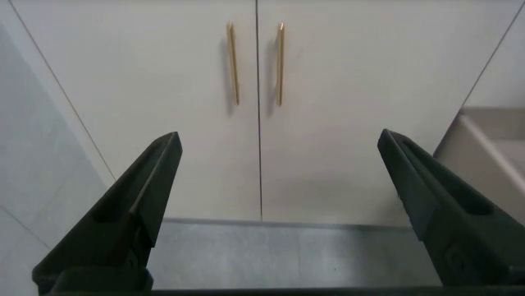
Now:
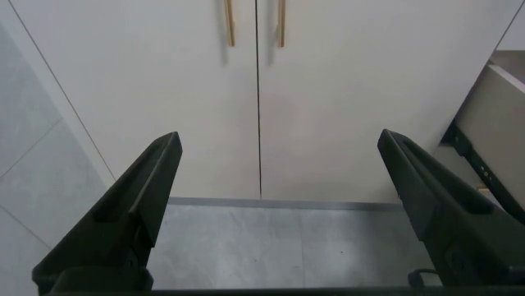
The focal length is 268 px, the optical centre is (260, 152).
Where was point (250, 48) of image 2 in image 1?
[252, 102]
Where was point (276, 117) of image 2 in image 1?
[275, 156]
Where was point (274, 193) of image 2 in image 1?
[273, 216]
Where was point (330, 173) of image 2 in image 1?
[325, 200]
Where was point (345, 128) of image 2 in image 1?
[337, 164]
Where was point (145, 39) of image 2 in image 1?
[161, 94]
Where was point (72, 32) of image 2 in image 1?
[98, 88]
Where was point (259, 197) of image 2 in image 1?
[260, 219]
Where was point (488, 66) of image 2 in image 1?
[460, 116]
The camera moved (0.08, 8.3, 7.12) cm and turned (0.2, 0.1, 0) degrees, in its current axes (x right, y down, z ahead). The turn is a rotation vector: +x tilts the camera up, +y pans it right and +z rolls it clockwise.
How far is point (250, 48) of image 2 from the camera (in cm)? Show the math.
In image 1: (252, 102)
Lens distortion: small
With the camera's turn undone = (252, 102) rotated by (-0.2, -0.1, 0) degrees = (252, 103)
Disparity in y = 103 - 48 = 55 px
Pixels from centre = 103 - 152 = -49 px
Depth = (focal length × move down - pixels from centre × move ahead) / disparity = (268 × 8.3 - (-49) × 7.12) / 55 = (2224.4 - (-348.88)) / 55 = 2573.28 / 55 = 46.8 cm
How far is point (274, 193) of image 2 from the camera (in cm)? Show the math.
In image 1: (273, 216)
Lens distortion: small
With the camera's turn undone = (273, 216) rotated by (-0.2, -0.1, 0) degrees = (273, 217)
Disparity in y = 217 - 193 = 24 px
Pixels from centre = 217 - 152 = 65 px
Depth = (focal length × move down - pixels from centre × move ahead) / disparity = (268 × 8.3 - 65 × 7.12) / 24 = (2224.4 - 462.8) / 24 = 1761.6 / 24 = 73.4 cm
